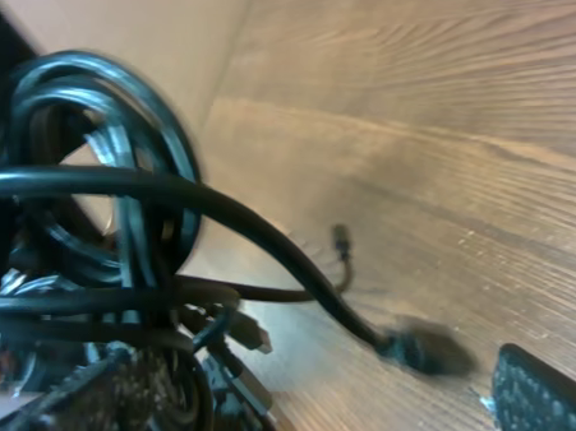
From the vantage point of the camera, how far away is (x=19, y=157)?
14.4cm

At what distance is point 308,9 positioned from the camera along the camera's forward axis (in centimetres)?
68.2

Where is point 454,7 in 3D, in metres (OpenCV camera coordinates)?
(0.177, -0.222, 0.419)

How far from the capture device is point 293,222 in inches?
21.64

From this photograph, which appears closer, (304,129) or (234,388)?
(234,388)

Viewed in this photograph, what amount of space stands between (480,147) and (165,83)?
27.27 inches

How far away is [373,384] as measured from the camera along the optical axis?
1.237ft

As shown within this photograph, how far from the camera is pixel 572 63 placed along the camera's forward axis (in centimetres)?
30.1

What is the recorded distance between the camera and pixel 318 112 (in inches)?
22.50

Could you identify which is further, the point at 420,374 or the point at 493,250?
the point at 420,374

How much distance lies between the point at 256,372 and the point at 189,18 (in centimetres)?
69.6

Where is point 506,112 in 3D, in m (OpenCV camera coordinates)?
(0.189, -0.089, 0.338)

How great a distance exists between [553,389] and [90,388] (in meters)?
0.08

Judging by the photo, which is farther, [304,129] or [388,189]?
[304,129]

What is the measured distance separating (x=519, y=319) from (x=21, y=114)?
31.2 cm

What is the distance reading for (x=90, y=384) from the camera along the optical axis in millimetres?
74

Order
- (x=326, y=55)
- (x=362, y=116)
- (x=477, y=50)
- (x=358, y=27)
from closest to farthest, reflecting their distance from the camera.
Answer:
(x=477, y=50)
(x=362, y=116)
(x=358, y=27)
(x=326, y=55)

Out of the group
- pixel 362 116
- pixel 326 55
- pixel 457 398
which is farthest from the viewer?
pixel 326 55

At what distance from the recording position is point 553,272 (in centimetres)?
27.5

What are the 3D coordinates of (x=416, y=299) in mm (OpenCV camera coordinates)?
(116, 75, 363)

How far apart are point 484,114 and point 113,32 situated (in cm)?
71.1

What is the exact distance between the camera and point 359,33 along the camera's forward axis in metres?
0.54

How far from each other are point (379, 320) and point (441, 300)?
7.0 cm
